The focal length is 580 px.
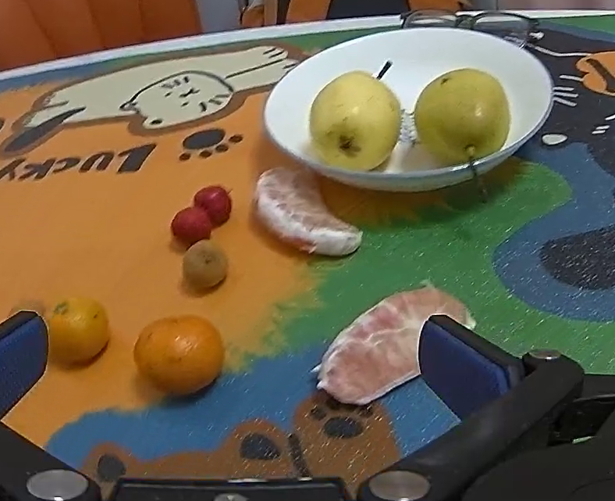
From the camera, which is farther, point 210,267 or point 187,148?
point 187,148

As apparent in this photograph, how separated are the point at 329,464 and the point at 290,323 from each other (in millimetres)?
89

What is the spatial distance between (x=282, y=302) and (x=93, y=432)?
126mm

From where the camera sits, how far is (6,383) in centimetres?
10.5

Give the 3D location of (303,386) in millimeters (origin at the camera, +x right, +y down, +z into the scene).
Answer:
(-1, 67, 282)

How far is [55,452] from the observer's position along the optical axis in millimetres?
269

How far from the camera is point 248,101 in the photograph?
512 millimetres

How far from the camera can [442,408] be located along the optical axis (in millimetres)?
257

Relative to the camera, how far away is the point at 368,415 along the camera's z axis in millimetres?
262

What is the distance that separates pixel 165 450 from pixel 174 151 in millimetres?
279

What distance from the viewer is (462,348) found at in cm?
11.5

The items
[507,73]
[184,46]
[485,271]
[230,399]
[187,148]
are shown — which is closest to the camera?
[230,399]

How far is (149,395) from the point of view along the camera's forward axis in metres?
0.291

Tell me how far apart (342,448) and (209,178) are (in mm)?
247

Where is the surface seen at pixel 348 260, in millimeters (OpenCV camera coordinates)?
(24, 6, 340)

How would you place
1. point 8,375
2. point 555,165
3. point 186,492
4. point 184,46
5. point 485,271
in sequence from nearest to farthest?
point 186,492 < point 8,375 < point 485,271 < point 555,165 < point 184,46

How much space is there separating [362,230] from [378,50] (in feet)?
0.611

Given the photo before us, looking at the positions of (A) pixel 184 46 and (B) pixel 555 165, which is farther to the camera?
(A) pixel 184 46

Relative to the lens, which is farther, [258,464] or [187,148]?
[187,148]

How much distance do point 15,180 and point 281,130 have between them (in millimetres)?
272

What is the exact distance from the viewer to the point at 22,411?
291 mm

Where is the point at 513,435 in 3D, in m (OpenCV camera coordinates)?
(0.029, 0.026, 0.074)

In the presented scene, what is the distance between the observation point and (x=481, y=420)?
0.253 feet
